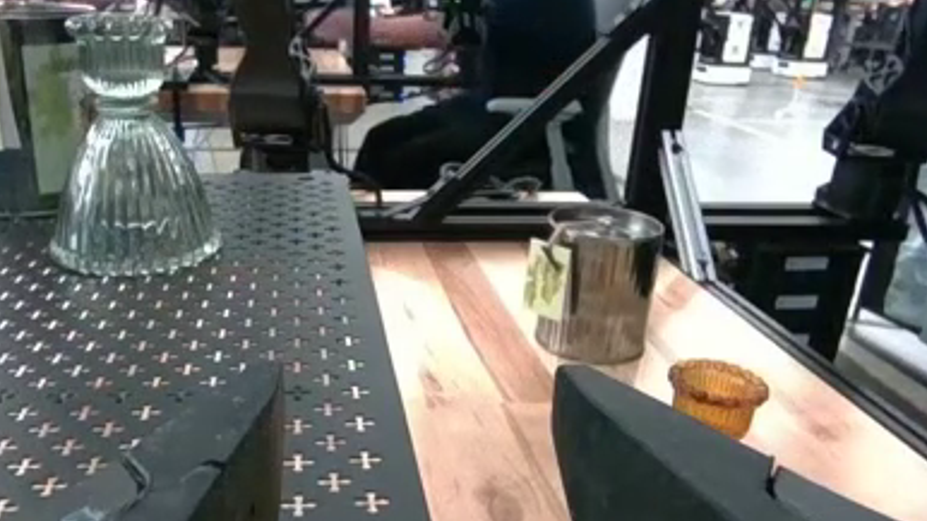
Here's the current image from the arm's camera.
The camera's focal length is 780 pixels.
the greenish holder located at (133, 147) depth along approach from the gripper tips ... 0.205 m
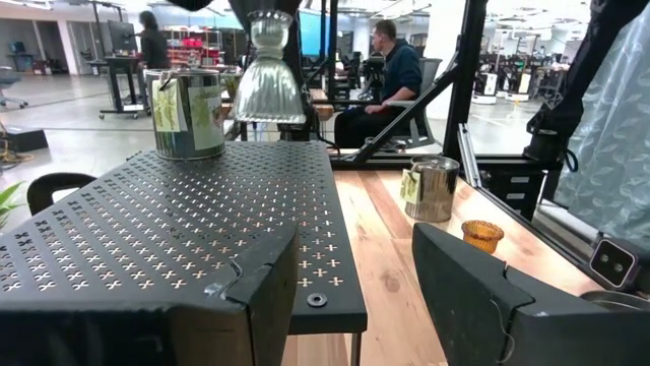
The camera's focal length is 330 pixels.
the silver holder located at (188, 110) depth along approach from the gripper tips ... 0.258 m
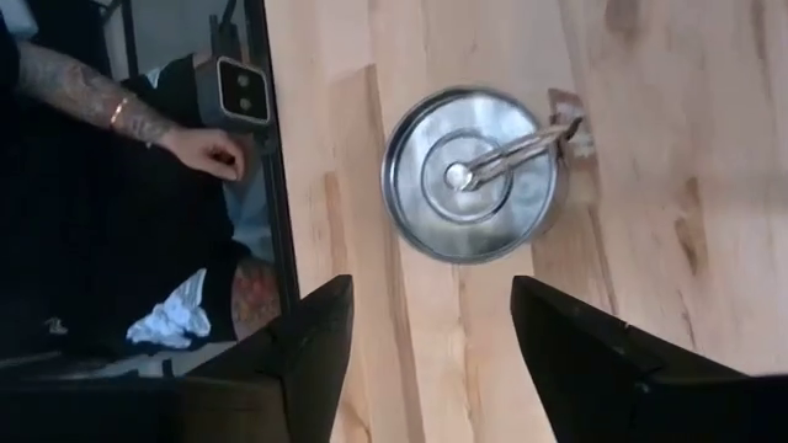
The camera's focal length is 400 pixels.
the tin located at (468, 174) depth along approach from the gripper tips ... 0.067 m
